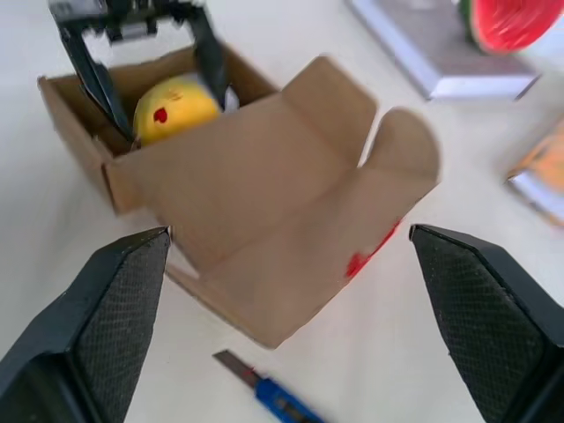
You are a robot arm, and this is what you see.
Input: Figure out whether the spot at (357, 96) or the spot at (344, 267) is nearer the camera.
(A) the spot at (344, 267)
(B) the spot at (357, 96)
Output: A
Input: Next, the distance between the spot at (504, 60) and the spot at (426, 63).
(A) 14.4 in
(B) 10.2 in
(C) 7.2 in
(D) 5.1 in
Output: D
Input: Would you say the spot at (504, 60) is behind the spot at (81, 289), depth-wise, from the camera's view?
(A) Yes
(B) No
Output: A
